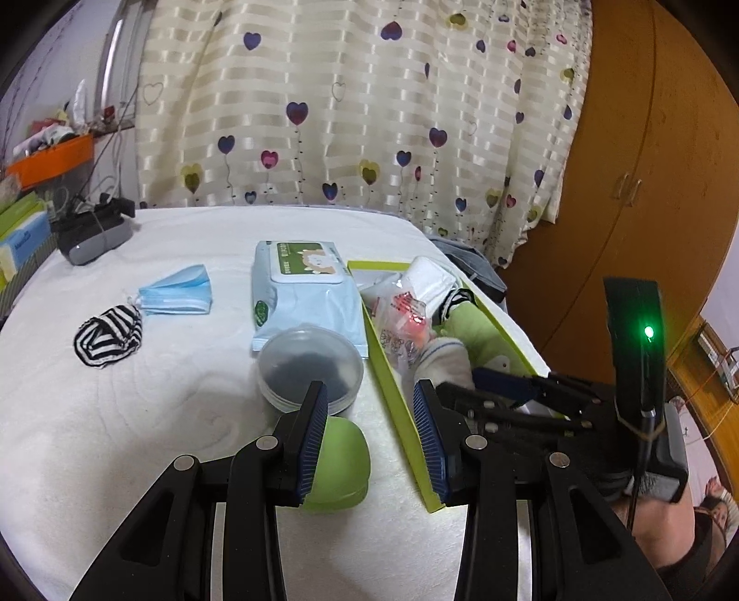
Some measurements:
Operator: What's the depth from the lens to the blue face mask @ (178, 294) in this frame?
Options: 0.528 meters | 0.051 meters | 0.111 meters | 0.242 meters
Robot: 0.242 meters
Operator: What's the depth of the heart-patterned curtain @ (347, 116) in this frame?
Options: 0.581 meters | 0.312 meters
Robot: 0.581 meters
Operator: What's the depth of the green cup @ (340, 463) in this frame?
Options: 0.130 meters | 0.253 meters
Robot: 0.130 meters
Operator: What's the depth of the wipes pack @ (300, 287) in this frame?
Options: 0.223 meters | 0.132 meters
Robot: 0.223 meters
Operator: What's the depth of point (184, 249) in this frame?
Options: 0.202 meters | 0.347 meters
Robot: 0.347 meters
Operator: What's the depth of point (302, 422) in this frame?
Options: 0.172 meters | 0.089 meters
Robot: 0.089 meters
